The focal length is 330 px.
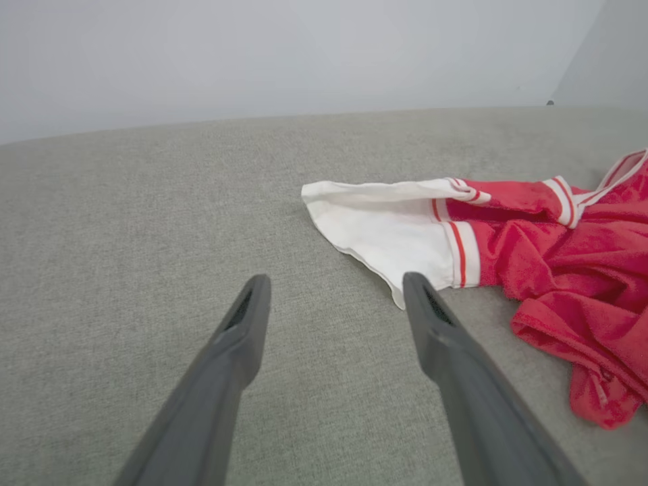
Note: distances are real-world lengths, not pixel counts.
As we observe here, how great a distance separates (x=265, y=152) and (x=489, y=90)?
0.531 m

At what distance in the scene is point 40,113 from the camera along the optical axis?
0.421 m

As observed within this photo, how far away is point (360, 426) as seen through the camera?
0.615 ft

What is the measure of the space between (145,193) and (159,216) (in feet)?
0.113

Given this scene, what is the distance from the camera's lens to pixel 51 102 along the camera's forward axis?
41.7 cm

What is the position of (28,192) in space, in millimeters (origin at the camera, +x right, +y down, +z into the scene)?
(-268, -46, 301)

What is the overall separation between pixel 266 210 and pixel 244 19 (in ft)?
1.011

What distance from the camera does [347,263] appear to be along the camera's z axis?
24.3cm

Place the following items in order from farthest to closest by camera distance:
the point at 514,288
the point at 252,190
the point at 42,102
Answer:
the point at 42,102 > the point at 252,190 > the point at 514,288

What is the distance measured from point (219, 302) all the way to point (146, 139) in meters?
0.220

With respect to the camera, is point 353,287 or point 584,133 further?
point 584,133

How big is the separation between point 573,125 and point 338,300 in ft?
1.194

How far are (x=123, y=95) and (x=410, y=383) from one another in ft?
1.601

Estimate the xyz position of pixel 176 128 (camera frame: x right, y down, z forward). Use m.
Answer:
(-0.159, -0.123, 0.358)

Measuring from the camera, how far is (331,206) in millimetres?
260

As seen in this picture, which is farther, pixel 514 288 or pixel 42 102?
pixel 42 102

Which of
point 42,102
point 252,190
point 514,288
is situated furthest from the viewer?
point 42,102

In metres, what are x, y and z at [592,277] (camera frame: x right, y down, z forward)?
(0.181, 0.023, 0.212)

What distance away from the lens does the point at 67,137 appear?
0.353 meters

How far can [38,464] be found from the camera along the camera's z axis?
177mm

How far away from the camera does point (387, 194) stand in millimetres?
240

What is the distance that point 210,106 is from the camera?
1.600 feet

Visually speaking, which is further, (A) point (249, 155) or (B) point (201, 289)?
(A) point (249, 155)
